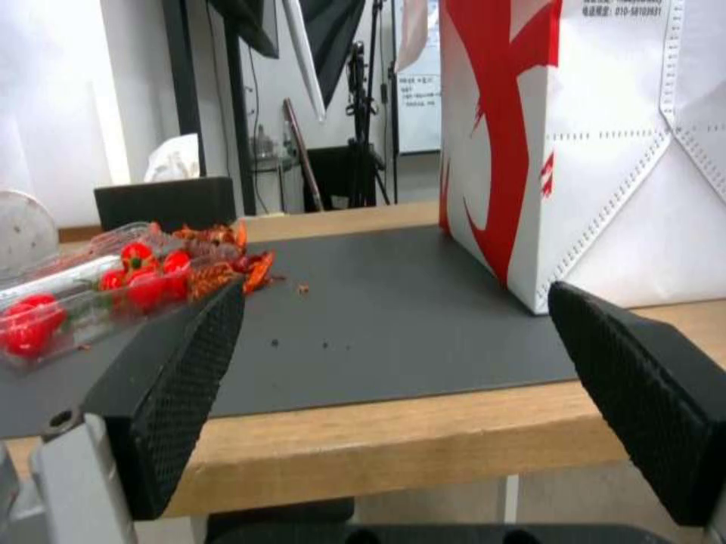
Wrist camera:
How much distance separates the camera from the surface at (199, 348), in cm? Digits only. 8.9
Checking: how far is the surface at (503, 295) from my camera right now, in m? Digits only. 0.318
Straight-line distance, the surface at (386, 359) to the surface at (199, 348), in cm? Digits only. 16.4
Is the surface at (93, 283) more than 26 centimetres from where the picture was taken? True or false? True.
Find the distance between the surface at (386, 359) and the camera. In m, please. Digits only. 0.241
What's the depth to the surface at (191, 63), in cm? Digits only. 88.8
